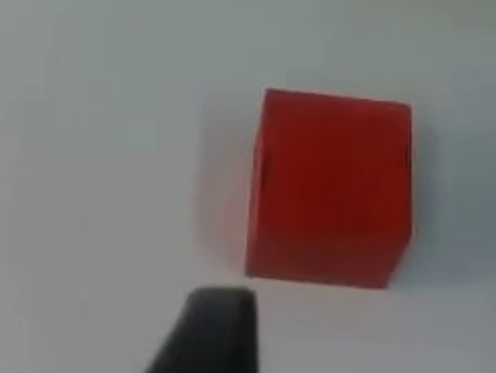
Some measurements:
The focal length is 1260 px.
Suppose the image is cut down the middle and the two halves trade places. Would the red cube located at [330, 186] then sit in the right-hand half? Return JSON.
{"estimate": "no"}
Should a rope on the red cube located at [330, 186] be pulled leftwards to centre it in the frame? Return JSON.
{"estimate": "yes"}
